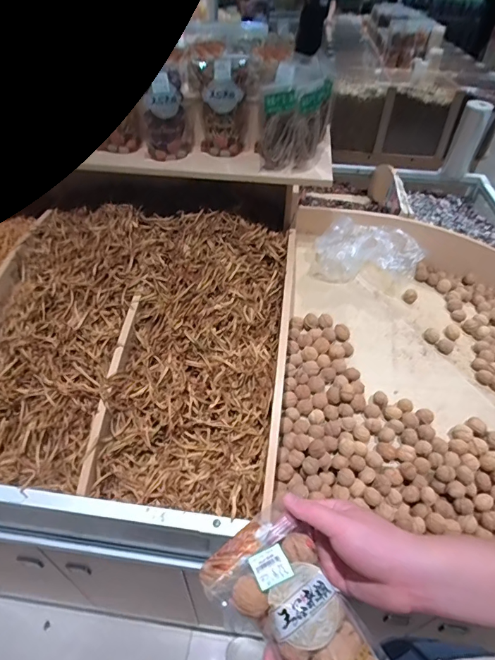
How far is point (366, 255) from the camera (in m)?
0.87
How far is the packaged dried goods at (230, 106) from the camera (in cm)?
78.6
